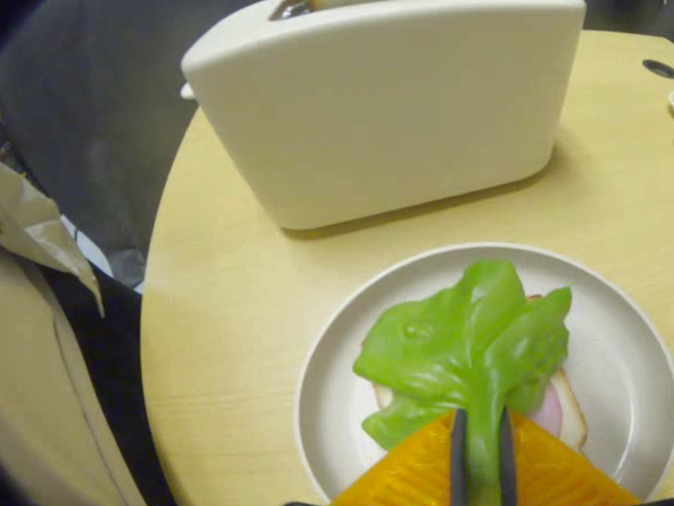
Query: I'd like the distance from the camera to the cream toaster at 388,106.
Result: 17.5 cm
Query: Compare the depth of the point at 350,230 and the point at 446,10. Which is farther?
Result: the point at 350,230
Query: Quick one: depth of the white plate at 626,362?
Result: 14.9 cm
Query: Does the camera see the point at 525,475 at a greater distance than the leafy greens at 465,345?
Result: no
